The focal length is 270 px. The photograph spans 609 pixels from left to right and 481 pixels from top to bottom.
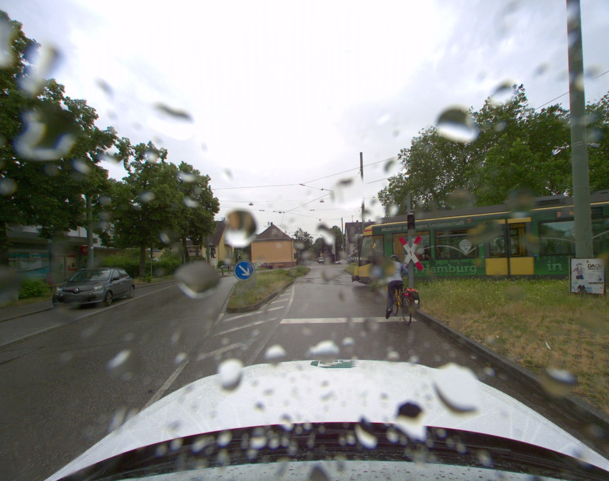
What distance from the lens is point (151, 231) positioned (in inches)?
897

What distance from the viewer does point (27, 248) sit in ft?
68.7

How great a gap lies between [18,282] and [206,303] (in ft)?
33.3

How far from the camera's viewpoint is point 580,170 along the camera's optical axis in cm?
632

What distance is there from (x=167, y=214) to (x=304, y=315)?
18.0 meters

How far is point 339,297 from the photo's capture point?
10.1 meters

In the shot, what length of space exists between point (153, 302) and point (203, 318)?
499 cm

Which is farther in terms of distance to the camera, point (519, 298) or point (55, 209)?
point (55, 209)

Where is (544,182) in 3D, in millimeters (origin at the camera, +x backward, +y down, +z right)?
(-18420, -4173, 17404)

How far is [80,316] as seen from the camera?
10.9m

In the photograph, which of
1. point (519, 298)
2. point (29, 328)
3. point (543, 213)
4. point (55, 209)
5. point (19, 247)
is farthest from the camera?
point (19, 247)

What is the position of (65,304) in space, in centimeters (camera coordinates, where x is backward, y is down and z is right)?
(-1087, 239, -878)

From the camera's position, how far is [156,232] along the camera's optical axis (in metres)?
23.0

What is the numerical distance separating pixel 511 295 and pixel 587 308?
4.92ft

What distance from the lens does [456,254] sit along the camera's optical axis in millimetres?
10569

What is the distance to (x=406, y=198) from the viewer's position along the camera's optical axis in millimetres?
29992

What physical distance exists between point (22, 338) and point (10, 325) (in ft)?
7.89

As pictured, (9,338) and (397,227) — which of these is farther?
(397,227)

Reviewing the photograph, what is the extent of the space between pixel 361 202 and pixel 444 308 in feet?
68.7

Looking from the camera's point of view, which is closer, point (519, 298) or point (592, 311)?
point (592, 311)

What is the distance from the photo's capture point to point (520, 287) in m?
6.75

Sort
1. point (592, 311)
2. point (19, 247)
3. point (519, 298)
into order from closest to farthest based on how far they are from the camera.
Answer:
point (592, 311)
point (519, 298)
point (19, 247)

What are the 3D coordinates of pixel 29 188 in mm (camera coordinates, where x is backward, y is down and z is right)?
(-14506, -2404, -13008)
